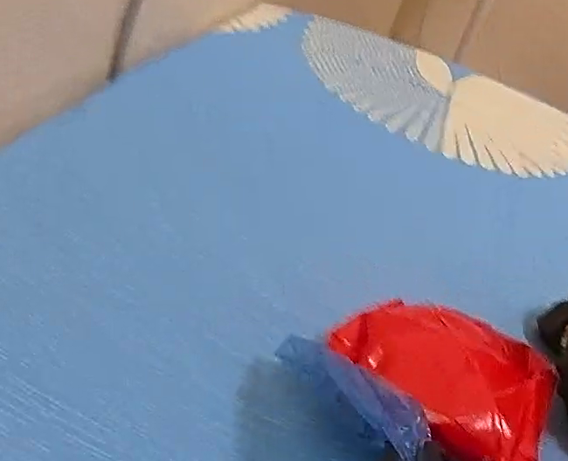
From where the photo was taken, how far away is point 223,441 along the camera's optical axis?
0.154 m

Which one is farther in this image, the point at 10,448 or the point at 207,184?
the point at 207,184

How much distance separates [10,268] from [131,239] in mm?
51

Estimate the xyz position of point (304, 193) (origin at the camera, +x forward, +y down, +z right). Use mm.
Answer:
(269, -18, 10)

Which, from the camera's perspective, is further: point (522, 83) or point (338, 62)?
point (522, 83)

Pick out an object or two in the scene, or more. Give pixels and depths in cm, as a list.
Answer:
- crumpled blue plastic bag (365, 395): 13.4 cm

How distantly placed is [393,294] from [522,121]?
0.278m

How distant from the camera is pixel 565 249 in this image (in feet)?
0.939

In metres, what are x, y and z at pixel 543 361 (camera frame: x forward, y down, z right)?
(0.170, 0.045, 0.091)

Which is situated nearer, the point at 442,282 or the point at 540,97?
the point at 442,282

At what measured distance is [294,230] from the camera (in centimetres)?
24.3

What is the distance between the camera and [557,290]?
0.822ft

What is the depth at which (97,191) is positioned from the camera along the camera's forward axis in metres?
0.235

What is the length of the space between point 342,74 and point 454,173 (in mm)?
132

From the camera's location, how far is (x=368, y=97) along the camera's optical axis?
390 millimetres

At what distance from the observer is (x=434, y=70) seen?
0.447 m

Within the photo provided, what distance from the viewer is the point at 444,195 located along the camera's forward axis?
304 mm

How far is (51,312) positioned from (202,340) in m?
0.057
